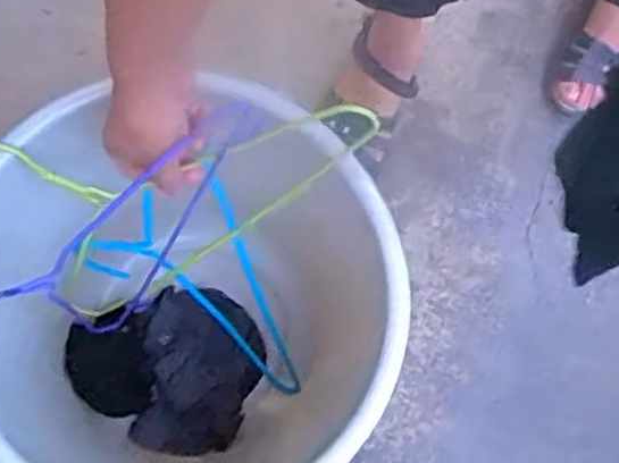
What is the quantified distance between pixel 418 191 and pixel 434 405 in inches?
10.10

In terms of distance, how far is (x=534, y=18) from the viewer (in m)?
1.03

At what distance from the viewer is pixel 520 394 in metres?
0.90

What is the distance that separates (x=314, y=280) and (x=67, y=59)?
1.413ft

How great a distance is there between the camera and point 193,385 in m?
0.81

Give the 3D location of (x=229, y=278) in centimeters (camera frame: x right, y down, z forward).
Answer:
(-8.9, 5.3, 88.0)

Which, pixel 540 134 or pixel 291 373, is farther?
pixel 540 134

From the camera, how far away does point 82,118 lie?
617 mm

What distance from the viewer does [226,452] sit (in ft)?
2.75

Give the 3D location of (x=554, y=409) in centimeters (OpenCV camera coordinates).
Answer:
(28.8, 20.8, 90.3)

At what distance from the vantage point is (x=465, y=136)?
3.219 ft

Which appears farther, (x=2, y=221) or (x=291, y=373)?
(x=291, y=373)

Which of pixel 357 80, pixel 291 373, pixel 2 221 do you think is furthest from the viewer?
pixel 357 80

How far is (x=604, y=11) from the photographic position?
38.70 inches

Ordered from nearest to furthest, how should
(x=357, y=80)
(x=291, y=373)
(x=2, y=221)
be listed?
(x=2, y=221) → (x=291, y=373) → (x=357, y=80)

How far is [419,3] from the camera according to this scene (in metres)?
0.75

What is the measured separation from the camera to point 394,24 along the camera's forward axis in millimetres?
873

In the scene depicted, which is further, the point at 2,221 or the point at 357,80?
the point at 357,80

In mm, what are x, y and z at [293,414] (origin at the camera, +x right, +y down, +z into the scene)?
(-16, 197, 837)

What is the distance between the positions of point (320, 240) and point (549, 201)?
0.31 m

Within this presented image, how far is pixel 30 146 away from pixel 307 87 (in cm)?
48.6

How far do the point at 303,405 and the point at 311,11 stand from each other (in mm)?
499
